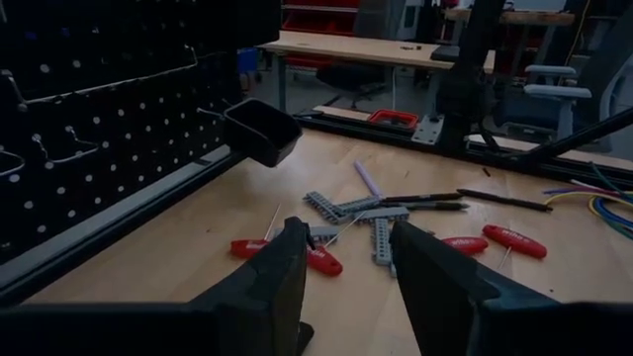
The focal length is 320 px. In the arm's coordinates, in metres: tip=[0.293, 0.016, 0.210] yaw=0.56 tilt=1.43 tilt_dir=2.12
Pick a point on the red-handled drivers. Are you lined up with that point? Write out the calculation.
Red-handled drivers: pixel (324, 262)
Going straight down, the gripper lands: below the picture
Offset right in the picture ≈ 0.013 m
Offset up in the picture ≈ 0.203 m
Picture right, in the arm's axes = (cos(yaw), sin(yaw)) = (cos(0.56), sin(0.56)) = (0.847, 0.531)
Picture up, in the arm's axes = (-sin(yaw), cos(yaw)) = (-0.531, 0.847)
Move = offset right * picture right + offset up * picture up = 0.013 * (0.847, 0.531) + 0.203 * (-0.531, 0.847) = (-0.097, 0.179) m
Target = tip + move = (0.293, 0.016) + (-0.097, 0.179) = (0.196, 0.195) m
Length of the move = sqrt((-0.097)^2 + 0.179^2) = 0.204 m
Lined up (within 0.02 m)? 0.204 >= 0.02, so no
